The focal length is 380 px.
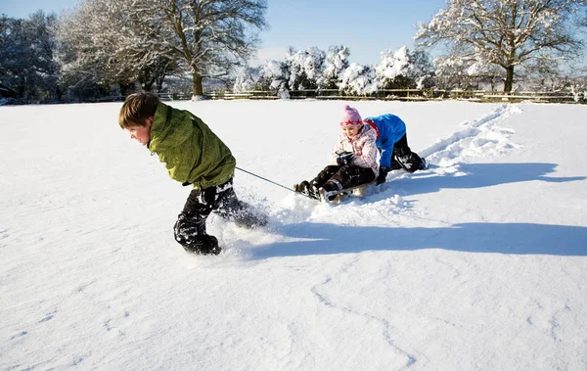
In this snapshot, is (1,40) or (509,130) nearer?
(509,130)

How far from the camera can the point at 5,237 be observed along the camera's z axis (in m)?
2.86

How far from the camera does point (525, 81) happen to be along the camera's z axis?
896 inches

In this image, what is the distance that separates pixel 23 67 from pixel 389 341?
120 feet

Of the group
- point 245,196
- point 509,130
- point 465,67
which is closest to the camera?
point 245,196

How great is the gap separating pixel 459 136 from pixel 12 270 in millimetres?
6880

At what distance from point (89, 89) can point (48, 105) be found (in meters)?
9.43

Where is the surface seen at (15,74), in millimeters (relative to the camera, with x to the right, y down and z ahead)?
(-22001, -8738, 29984)

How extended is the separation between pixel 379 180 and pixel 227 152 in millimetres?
1648

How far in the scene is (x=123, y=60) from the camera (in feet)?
79.3

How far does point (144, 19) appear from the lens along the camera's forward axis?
22359 millimetres

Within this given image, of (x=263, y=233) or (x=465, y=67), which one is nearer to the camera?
(x=263, y=233)

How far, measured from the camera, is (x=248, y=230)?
2.80 m

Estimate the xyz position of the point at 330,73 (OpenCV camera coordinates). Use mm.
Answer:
(2342, -7121, 24219)

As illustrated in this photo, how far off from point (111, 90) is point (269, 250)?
109 ft

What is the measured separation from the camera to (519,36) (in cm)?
1906

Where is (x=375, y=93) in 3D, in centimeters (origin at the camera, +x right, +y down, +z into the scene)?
(492, -554, 2286)

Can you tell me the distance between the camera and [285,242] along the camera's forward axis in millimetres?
2580

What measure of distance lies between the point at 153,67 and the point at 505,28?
23.6 m

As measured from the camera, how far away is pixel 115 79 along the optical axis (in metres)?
27.0

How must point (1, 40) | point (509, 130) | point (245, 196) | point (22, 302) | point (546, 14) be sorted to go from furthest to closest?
point (1, 40) → point (546, 14) → point (509, 130) → point (245, 196) → point (22, 302)

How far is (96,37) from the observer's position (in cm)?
2402

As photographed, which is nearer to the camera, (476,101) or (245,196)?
(245,196)
